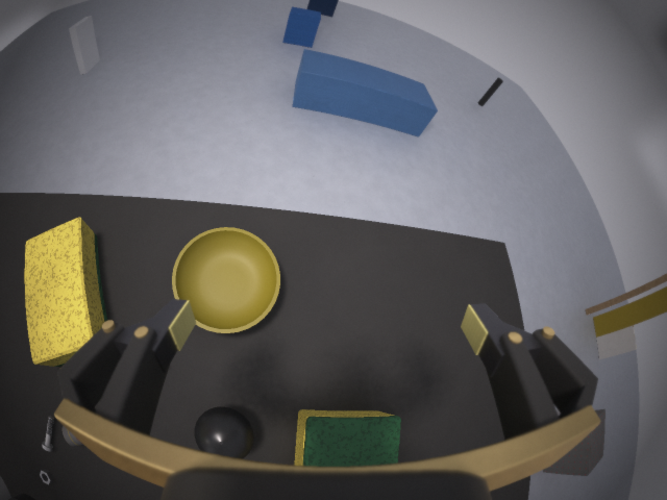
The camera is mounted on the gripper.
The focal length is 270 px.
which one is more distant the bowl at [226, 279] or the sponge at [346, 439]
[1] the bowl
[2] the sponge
1

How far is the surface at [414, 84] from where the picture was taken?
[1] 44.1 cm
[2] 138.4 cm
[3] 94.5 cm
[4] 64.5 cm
2

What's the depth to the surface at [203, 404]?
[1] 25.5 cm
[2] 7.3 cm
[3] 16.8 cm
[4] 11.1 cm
3

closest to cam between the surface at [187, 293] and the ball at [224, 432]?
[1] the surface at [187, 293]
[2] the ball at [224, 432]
2

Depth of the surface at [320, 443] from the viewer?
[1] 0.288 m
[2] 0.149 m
2

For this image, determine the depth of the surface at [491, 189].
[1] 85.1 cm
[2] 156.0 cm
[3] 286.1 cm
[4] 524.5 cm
2

